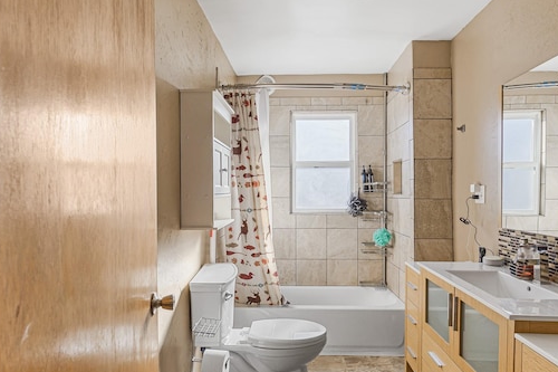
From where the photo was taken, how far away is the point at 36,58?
0.60 meters

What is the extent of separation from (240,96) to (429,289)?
1977 millimetres

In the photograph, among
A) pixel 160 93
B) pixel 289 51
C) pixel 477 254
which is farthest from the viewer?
pixel 289 51

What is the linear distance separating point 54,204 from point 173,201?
161 cm

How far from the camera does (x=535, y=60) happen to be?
2305 mm

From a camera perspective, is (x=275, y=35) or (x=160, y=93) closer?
(x=160, y=93)

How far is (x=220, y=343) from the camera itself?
2.41 meters

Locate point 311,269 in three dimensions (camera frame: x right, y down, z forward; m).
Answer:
(0.32, 0.83, 4.43)

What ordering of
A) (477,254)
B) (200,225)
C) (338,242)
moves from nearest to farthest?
(200,225) < (477,254) < (338,242)

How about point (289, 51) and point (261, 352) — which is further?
point (289, 51)

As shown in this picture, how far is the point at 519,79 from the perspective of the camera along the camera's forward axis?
7.92ft

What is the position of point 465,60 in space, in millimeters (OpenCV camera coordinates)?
(1298, -867, 3183)

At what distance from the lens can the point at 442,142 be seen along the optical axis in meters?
3.43

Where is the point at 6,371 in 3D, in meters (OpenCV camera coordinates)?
(-0.32, 0.22, 0.52)

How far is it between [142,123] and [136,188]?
155 mm

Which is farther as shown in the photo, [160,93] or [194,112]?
[194,112]

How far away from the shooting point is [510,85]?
98.5 inches

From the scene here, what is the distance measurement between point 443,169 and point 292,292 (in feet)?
5.97

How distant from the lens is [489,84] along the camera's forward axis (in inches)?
110

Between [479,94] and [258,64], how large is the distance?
76.8 inches

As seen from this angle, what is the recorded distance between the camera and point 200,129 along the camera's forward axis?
93.4 inches

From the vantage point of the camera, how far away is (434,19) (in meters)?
3.05

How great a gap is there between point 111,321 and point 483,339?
1549 millimetres
